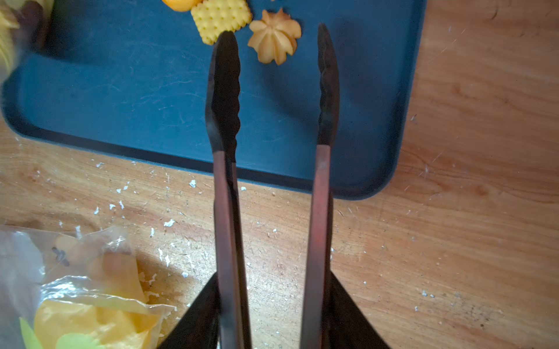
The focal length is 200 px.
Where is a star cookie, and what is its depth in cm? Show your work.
Location: (275, 36)
Edge pixels: (257, 20), (292, 55)
Span in the image = sqrt((292 - 257)^2 + (55 - 20)^2) = 49 px
True span ≈ 4.0 cm
Distance from the camera = focal length * true span / span in the image = 200 * 4.0 / 49 = 16.3 cm
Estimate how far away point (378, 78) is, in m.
0.170
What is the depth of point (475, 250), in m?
0.169
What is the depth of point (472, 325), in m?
0.170
